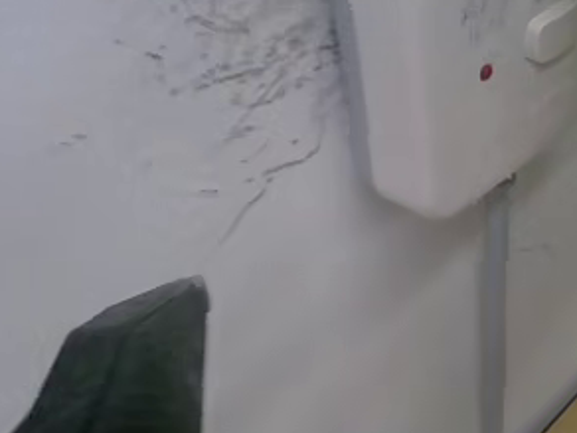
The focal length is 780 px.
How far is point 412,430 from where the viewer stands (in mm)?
283

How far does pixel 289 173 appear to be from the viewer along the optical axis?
0.186m

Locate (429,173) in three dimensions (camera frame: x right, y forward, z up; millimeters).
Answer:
(33, 179, 10)

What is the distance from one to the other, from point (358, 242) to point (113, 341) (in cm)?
13.2

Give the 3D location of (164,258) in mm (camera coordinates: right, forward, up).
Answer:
(-26, 172, -9)

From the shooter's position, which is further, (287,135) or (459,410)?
(459,410)

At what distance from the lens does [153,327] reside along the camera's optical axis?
0.090 metres

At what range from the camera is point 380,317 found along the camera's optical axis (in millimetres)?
233

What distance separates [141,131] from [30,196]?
0.080 ft

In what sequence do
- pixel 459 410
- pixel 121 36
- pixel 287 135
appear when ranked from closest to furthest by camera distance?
1. pixel 121 36
2. pixel 287 135
3. pixel 459 410

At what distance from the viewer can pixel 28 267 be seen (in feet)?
0.502

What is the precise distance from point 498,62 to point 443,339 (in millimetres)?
121

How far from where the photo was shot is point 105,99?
0.148 metres

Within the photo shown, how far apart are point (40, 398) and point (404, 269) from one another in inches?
6.49

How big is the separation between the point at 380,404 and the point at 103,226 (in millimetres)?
135

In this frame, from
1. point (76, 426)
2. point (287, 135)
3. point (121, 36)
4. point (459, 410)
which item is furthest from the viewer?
point (459, 410)

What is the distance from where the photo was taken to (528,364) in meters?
0.323

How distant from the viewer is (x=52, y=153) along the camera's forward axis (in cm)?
14.6

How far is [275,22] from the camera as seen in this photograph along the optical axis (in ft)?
0.541

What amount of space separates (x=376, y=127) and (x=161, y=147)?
1.98 inches

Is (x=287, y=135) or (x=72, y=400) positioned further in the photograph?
(x=287, y=135)

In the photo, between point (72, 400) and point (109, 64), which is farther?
point (109, 64)

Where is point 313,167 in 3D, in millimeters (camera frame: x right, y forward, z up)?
(7, 189, 12)
